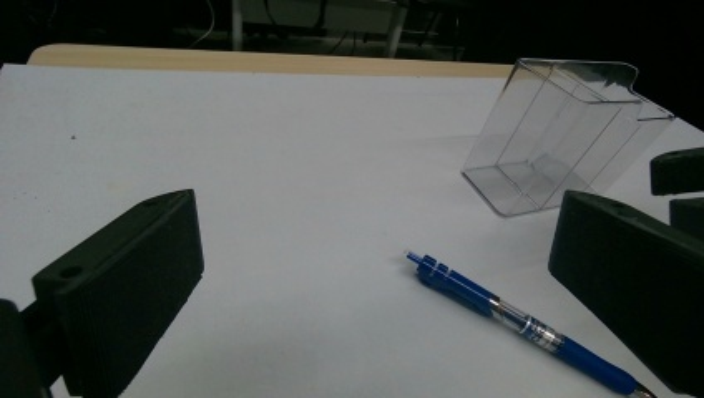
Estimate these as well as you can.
From the camera's point of view, how much farther is pixel (25,198) than pixel (83,344)? No need to be exact.
Answer:
6 inches
How far is pixel (308,360) from where the picture was taken? No need to be exact.
Answer:
7 inches
Find which of pixel (9,286) and pixel (193,29) lies farther from the camera.
Answer:
pixel (193,29)
What depth would a depth sensor at the camera report for pixel (273,305)? No need to be exact.
Answer:
8 inches
What distance is there between pixel (374,148) and pixel (193,29)? No need to be exact.
Answer:
65 inches
depth of pixel (374,148)
No need to be exact.
Answer:
13 inches
Can you measure pixel (273,305) to pixel (83,344)? No need to be exact.
Answer:
6 inches
Calculate the distance from pixel (308,360) to pixel (25,198). No need to be exact.
Answer:
7 inches
